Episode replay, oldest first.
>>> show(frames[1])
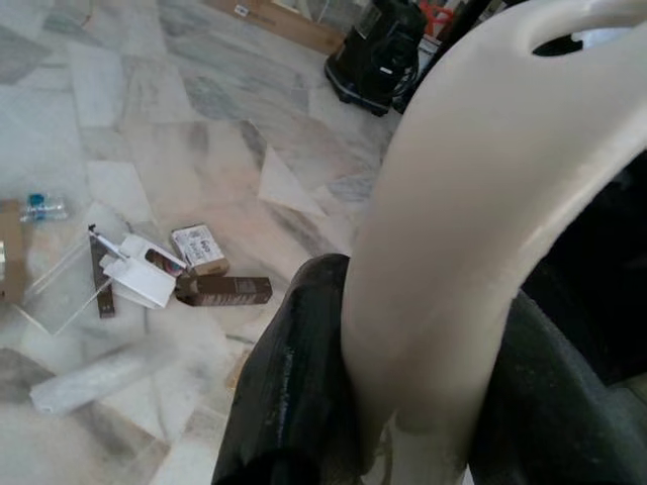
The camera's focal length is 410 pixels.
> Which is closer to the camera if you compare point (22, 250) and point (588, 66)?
Comparing point (22, 250) with point (588, 66), the nearer to the camera is point (588, 66).
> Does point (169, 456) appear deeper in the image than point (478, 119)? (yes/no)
Yes
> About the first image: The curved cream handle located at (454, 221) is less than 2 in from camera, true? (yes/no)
No
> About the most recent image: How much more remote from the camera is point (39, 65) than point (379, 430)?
Point (39, 65) sits deeper in the scene than point (379, 430), by 39.5 in.
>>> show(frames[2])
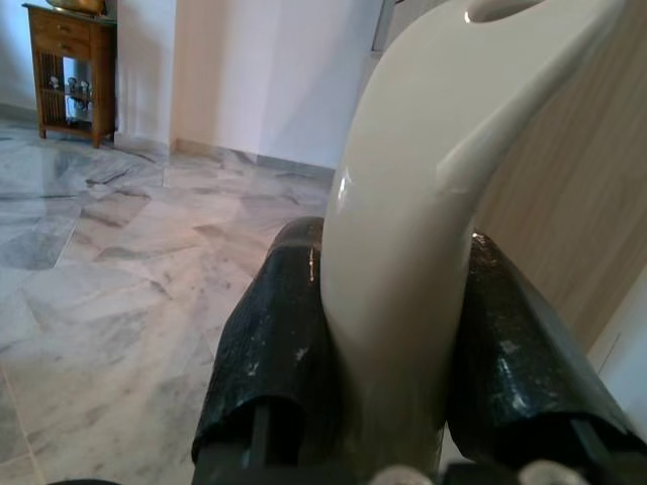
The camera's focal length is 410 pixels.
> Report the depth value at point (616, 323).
Point (616, 323) appears at a camera distance of 35.8 in.
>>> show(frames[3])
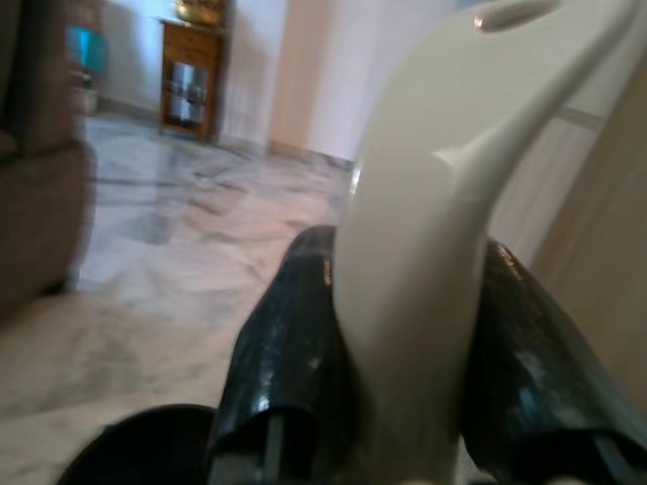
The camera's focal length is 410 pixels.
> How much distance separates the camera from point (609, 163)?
Seen from the camera, point (609, 163) lies at a depth of 31.0 in.
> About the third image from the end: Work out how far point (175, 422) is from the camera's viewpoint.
The camera depth at point (175, 422) is 28.4 in.
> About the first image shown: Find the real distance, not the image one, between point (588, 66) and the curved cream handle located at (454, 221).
A string stretched from point (588, 66) to the curved cream handle located at (454, 221) would measure 1.4 in.
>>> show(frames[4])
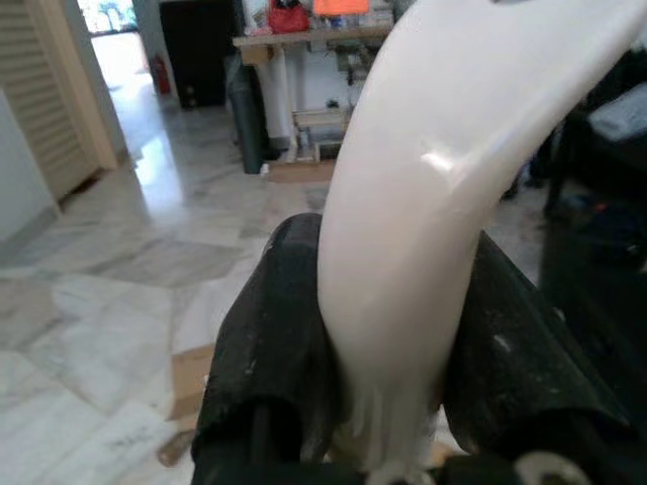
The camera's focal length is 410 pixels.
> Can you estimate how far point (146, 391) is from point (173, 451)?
The vector from point (173, 451) to point (146, 391) has a length of 8.8 in.
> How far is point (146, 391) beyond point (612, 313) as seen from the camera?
Seen from the camera, point (146, 391) lies further off than point (612, 313) by about 8.0 in.
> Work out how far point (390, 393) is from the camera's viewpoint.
Measured from the camera, point (390, 393) is 2.4 in away.
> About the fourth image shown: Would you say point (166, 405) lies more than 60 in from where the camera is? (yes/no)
No
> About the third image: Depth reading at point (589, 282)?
Point (589, 282) appears at a camera distance of 33.7 in.
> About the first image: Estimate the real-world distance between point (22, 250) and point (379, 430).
The actual distance between point (22, 250) and point (379, 430) is close to 35.1 in.
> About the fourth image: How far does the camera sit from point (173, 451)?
Measured from the camera, point (173, 451) is 35.1 in away.
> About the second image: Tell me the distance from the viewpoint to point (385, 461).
Point (385, 461) has a depth from the camera of 2.5 in.
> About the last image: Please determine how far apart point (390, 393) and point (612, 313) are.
A string stretched from point (390, 393) to point (612, 313) would measure 39.4 in.
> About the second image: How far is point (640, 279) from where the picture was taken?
The distance between the camera and point (640, 279) comes out to 33.9 in.
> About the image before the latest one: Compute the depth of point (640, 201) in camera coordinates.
Point (640, 201) lies at roughly 31.3 in from the camera.
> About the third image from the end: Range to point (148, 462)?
The z-distance from the camera to point (148, 462) is 32.9 in.
